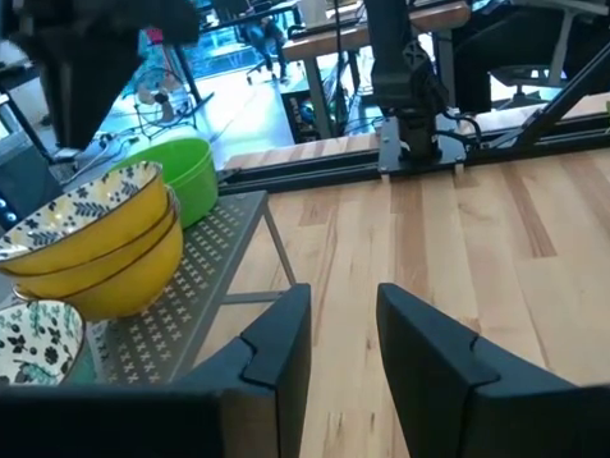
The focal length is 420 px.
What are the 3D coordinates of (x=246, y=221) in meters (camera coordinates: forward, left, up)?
(0.370, 0.052, 0.006)

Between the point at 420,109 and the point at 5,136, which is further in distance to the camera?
the point at 5,136

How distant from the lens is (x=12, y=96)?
3.57m

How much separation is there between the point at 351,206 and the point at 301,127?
6.819 ft

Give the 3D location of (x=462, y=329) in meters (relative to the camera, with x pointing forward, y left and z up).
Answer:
(0.078, -0.030, -0.019)

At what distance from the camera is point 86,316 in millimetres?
260

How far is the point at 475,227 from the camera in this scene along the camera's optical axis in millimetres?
491

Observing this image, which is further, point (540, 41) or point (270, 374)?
point (540, 41)

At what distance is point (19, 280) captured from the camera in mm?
244

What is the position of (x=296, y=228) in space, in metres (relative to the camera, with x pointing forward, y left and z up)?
(0.593, 0.012, 0.001)

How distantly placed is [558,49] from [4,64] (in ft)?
13.43

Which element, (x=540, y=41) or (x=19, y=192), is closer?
(x=540, y=41)

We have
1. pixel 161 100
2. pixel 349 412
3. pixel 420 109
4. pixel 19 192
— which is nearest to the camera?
pixel 349 412

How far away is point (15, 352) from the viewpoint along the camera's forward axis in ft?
0.81

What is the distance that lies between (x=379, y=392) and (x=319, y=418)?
2.17 inches

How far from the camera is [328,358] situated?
390mm

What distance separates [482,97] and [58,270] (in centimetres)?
214.9

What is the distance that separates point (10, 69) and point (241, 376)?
14.789 feet

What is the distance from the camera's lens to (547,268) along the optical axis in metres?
0.41

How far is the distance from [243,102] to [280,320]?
14.343 feet

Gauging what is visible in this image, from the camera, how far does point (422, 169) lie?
0.61m

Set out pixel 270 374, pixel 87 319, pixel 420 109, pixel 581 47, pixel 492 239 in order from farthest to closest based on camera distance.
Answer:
1. pixel 581 47
2. pixel 420 109
3. pixel 492 239
4. pixel 87 319
5. pixel 270 374

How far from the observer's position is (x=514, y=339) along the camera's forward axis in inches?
13.91
